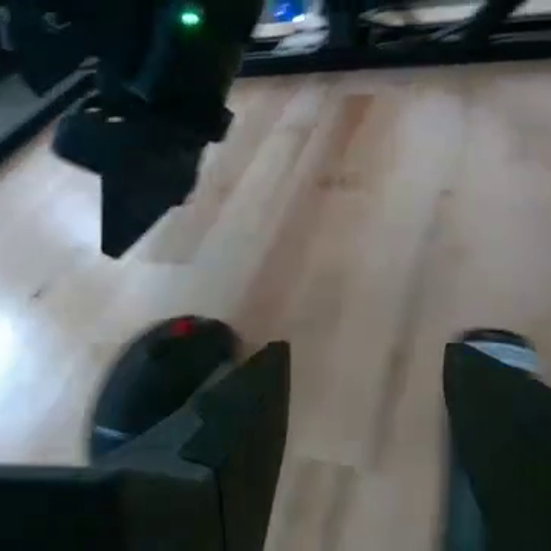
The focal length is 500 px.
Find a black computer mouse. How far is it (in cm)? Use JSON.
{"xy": [166, 365], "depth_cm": 26.5}
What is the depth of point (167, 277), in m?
0.37
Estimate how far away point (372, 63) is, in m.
0.55
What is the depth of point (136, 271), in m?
0.38
